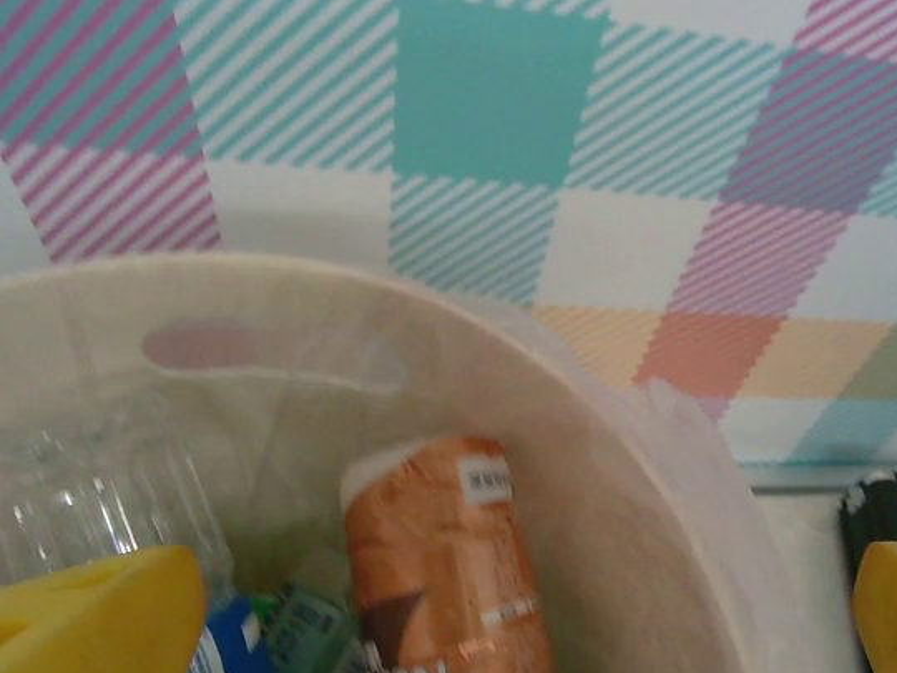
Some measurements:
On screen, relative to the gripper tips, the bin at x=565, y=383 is higher.
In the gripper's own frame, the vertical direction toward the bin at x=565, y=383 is down.
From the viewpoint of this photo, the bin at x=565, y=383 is 190mm away.
